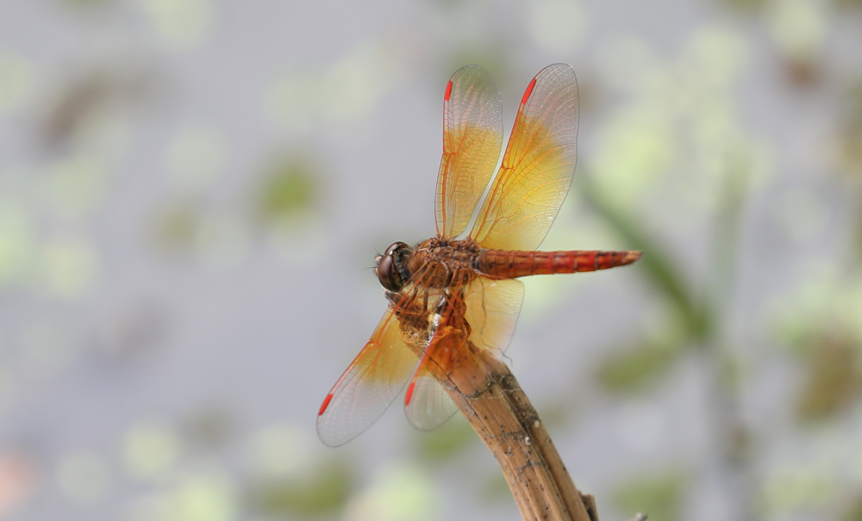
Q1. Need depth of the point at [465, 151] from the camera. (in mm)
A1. 109 millimetres

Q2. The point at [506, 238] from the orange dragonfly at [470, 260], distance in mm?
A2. 8 millimetres

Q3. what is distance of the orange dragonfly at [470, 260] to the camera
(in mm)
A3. 100 millimetres

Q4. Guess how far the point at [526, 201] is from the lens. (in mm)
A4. 106 millimetres

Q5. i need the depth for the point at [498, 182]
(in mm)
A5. 108 millimetres

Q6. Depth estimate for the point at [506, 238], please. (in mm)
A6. 106 millimetres

